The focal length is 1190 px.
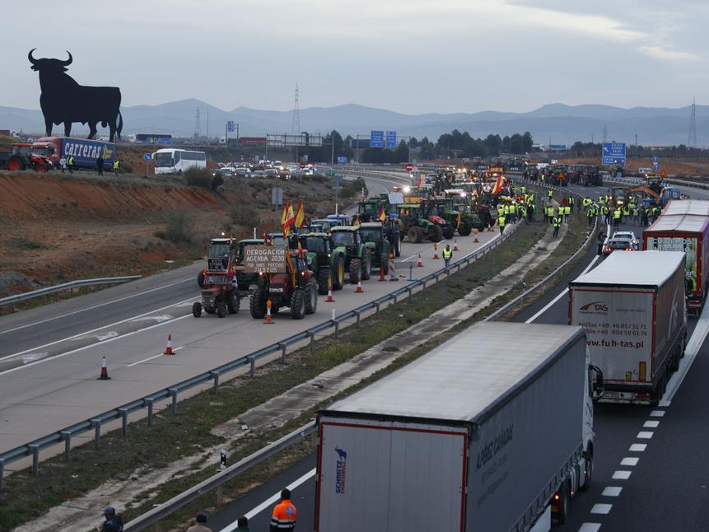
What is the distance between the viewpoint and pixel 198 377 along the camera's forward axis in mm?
26623

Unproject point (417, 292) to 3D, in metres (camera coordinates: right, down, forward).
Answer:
(2.52, 1.06, 47.36)

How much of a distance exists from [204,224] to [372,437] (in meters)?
60.7

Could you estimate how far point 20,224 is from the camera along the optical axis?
63271mm

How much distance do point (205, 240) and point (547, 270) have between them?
19.0 m

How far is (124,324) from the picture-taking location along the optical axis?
3885 centimetres

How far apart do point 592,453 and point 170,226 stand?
44460 mm

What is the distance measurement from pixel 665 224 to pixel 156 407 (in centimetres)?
2651

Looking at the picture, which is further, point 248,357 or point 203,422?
point 248,357

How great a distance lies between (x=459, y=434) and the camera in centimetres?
1252

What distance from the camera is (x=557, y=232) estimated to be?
76244mm

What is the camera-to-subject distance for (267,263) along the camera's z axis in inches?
1555

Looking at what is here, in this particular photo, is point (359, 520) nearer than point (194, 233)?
Yes

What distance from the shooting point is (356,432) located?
12.8 meters

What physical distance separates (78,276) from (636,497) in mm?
34368

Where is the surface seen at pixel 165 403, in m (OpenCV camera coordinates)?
(-4.23, 3.06, 26.59)

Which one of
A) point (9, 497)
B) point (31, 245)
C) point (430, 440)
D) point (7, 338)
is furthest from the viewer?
point (31, 245)

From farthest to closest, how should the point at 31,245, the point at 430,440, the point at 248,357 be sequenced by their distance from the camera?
the point at 31,245, the point at 248,357, the point at 430,440

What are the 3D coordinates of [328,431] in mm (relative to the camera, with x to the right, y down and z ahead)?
(-277, 1788, 12909)

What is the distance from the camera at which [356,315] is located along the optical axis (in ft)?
128

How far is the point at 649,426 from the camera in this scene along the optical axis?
26213 millimetres

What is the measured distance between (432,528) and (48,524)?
787cm

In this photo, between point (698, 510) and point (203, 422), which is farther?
point (203, 422)
